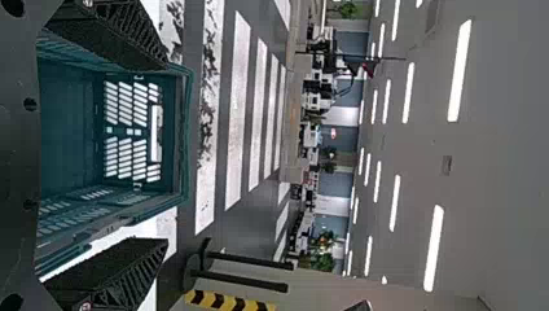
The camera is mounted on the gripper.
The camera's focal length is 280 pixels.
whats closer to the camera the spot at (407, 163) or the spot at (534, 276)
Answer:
The spot at (534, 276).
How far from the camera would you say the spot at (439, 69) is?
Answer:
4.38 m.
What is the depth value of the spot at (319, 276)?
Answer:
2.95 m.
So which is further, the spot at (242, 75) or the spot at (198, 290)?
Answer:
The spot at (242, 75).
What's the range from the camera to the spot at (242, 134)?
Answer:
3.64 m.
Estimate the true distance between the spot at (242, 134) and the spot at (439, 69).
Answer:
3.28 m.
